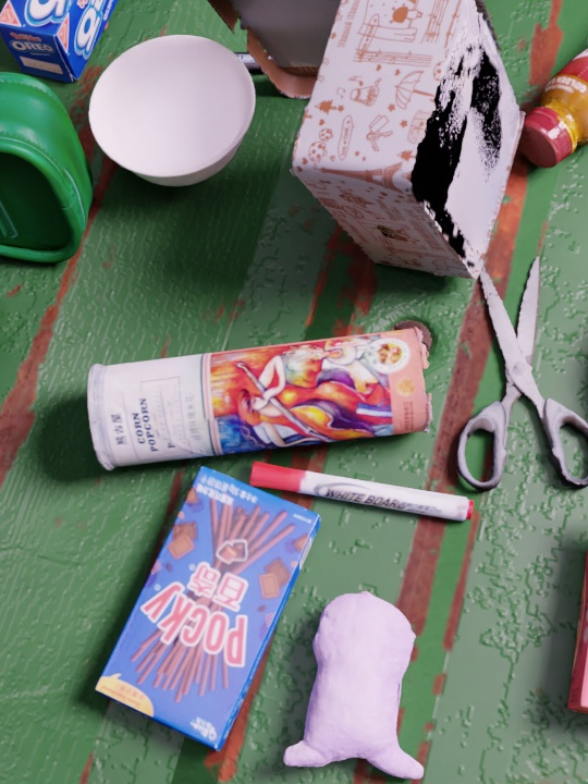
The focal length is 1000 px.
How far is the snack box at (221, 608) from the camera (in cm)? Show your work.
Opposite edges: (266, 492), (157, 721)
Physical span across the line of sight: about 16.0 cm
Span in the image = sqrt((266 - 157)^2 + (721 - 492)^2) = 254 px
Distance = focal length * physical span / span in the image = 1000 * 16.0 / 254 = 63.0 cm
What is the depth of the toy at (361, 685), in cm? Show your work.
Opposite edges: (368, 592), (368, 763)
Physical span across the line of sight: about 10.3 cm
Span in the image = 763 - 592 = 171 px
Distance = focal length * physical span / span in the image = 1000 * 10.3 / 171 = 60.2 cm
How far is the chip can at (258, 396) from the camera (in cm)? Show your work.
Opposite edges: (86, 407), (429, 363)
Physical span across the line of sight: about 22.6 cm
Span in the image = sqrt((429 - 86)^2 + (407 - 363)^2) = 346 px
Distance = focal length * physical span / span in the image = 1000 * 22.6 / 346 = 65.3 cm
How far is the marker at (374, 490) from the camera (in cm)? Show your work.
Opposite edges: (250, 473), (473, 511)
Physical span across the line of sight: about 14.7 cm
Span in the image = sqrt((473 - 250)^2 + (511 - 473)^2) = 226 px
Distance = focal length * physical span / span in the image = 1000 * 14.7 / 226 = 65.0 cm
